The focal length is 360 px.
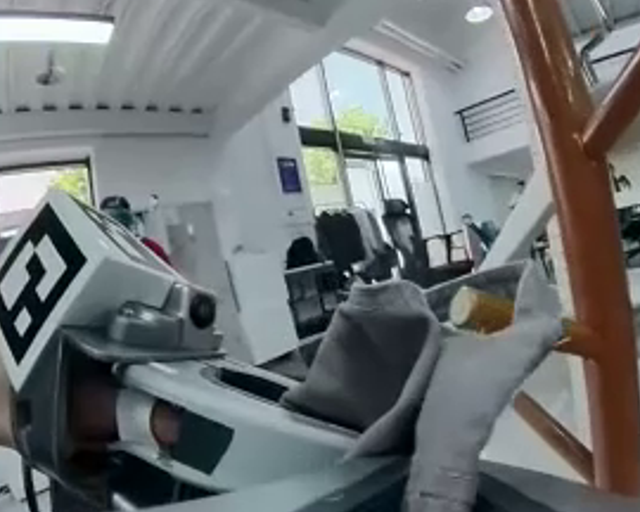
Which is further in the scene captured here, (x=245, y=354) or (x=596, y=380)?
(x=245, y=354)

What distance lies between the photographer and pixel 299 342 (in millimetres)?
3919

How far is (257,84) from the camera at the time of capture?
3.368 m

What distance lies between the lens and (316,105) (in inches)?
197.67

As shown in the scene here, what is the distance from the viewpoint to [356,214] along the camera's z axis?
4971mm

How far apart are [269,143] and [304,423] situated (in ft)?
15.323

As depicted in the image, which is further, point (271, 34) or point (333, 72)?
point (333, 72)

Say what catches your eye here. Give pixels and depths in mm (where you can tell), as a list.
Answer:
- short peg [489, 309]
- rack [560, 126]: 144 mm

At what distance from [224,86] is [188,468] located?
13.214 ft

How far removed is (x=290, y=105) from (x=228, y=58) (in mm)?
1715

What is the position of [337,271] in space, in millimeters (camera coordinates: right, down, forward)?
(221, 196, 4671)

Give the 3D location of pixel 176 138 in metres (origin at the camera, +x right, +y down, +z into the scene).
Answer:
(-1.547, -1.222, 3.850)

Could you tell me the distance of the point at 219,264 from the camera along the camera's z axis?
3601 mm

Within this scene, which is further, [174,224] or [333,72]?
[333,72]

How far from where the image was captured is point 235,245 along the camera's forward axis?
4079mm

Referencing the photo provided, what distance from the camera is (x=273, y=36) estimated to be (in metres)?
2.958

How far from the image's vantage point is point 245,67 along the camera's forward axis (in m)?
3.353

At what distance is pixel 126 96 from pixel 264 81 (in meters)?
1.313
